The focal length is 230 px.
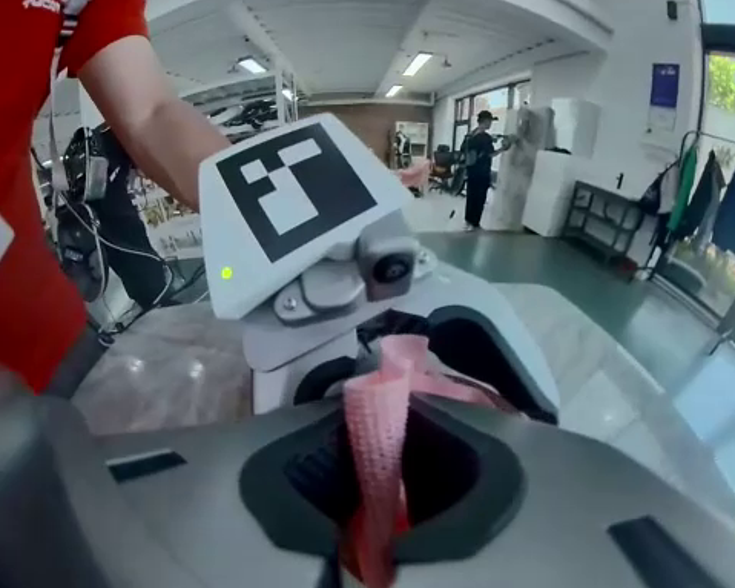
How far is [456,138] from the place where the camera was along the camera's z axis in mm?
4620

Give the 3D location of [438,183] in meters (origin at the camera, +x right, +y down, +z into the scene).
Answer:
(1.679, -2.681, 5.024)

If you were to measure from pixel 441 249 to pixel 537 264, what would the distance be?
0.953 metres

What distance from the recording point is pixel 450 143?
188.27 inches

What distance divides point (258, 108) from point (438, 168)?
14.769 feet

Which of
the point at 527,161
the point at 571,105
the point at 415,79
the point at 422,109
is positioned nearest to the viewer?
the point at 571,105

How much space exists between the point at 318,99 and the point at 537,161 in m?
5.648

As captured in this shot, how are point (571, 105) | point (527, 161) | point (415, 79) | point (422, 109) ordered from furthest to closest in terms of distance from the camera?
point (422, 109), point (415, 79), point (527, 161), point (571, 105)

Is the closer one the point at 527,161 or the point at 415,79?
the point at 527,161

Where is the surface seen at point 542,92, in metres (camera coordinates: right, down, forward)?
(2.353, -2.772, 1.944)

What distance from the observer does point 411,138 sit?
17.224 feet

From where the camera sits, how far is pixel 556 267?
1.697 meters

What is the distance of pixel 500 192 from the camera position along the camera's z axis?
284.4 cm

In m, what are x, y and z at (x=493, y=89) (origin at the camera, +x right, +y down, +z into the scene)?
(2.367, -3.989, 3.097)

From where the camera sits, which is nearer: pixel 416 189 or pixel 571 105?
pixel 571 105

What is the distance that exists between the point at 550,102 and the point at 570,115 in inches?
30.24

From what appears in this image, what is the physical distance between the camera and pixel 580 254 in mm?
1842

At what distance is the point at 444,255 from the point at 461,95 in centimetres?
469.1

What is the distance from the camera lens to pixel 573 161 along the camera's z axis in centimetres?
167.3

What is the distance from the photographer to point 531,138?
2140 mm

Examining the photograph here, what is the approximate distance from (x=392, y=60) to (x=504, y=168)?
8.452ft

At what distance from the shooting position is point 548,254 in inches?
74.95
